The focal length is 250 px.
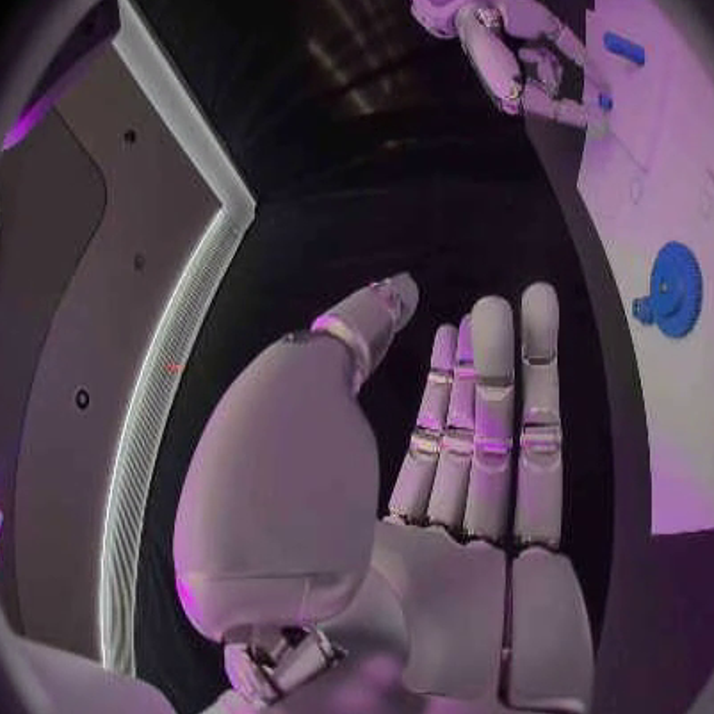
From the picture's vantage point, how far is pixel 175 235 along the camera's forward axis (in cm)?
114.1

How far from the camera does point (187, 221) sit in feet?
3.905

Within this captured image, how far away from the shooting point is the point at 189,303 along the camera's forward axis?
3.760 feet

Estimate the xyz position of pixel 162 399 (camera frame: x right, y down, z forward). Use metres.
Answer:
(-0.974, 0.148, 0.993)

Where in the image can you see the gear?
[672,287]

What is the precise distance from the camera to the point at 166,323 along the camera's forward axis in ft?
3.479

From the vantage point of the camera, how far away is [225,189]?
4.276 feet

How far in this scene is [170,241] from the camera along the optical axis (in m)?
1.118

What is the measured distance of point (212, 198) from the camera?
4.249ft

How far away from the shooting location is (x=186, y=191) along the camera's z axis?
1.157 meters
